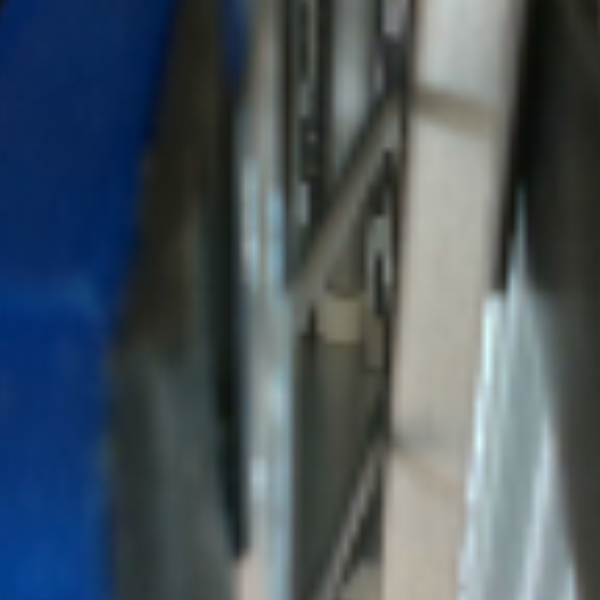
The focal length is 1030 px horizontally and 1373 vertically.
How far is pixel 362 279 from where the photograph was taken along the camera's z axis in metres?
0.294

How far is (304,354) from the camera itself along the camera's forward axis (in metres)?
0.297

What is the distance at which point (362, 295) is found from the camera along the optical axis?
295mm

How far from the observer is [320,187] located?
0.945 feet

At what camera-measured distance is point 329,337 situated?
0.985ft

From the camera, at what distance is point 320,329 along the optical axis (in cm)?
30.1
